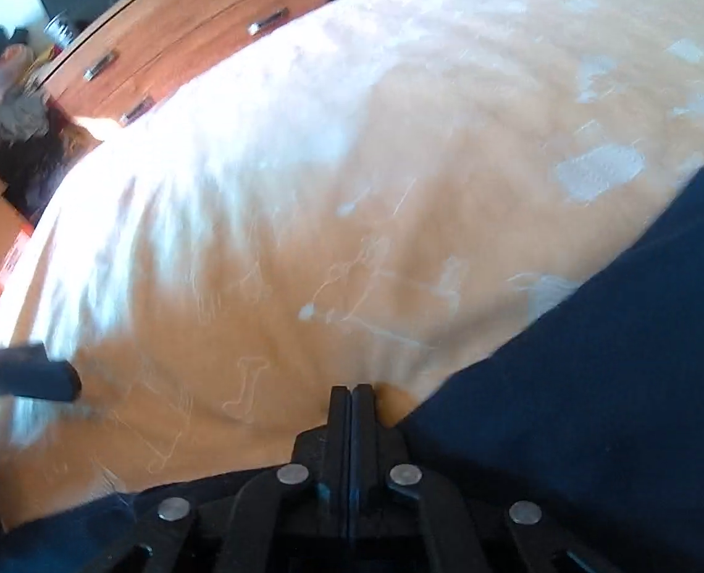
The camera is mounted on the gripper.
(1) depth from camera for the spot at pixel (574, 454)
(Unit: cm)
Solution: Relative to the camera, the spot at pixel (574, 454) sits at a depth of 8.4 centimetres.
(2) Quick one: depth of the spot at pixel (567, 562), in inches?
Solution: From the lens, the spot at pixel (567, 562) is about 2.1 inches away.
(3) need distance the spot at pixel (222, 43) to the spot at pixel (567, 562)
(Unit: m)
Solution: Measured point to point, the spot at pixel (222, 43) and the spot at pixel (567, 562) are 1.162 metres apart.
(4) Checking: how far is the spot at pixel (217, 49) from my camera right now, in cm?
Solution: Seen from the camera, the spot at pixel (217, 49) lies at a depth of 86.1 centimetres.
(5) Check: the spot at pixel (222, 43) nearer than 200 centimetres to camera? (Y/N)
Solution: Y
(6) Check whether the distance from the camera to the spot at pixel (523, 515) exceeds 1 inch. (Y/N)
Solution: Y
